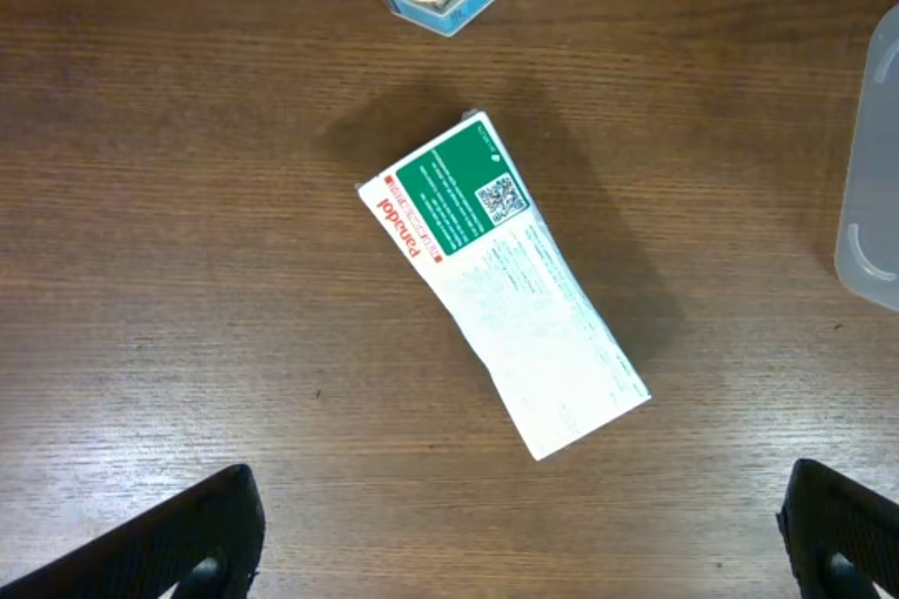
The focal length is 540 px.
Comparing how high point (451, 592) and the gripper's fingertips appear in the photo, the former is lower.
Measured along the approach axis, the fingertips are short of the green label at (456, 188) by 11.1 centimeters.
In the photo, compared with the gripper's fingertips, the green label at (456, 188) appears higher.
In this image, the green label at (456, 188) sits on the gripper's left.
